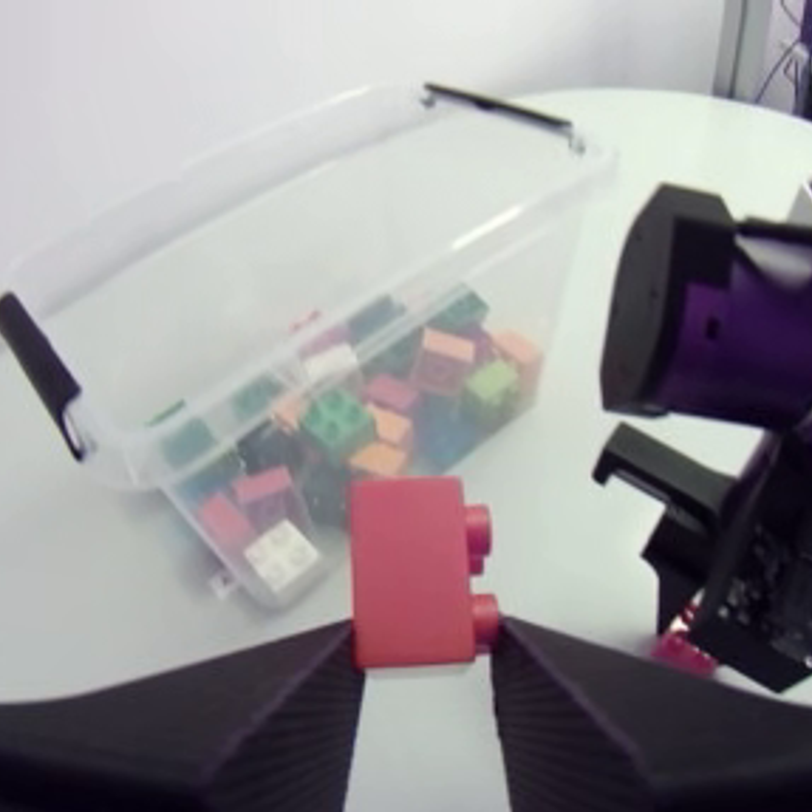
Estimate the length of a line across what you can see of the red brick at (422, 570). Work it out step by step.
True size ≈ 3.3 cm
Endpoints: (418, 479), (428, 666)
Apparent size = √((428 - 418)² + (666 - 479)²) = 187 px
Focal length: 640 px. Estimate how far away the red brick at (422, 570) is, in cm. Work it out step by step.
Distance = focal length × true size / apparent size = 640 × 3.3 / 187 = 11.3 cm
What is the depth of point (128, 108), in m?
0.487
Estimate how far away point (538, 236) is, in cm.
26.3
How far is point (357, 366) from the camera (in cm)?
24.3
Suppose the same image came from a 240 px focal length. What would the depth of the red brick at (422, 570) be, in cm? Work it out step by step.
Distance = focal length × true size / apparent size = 240 × 3.3 / 187 = 4.2 cm
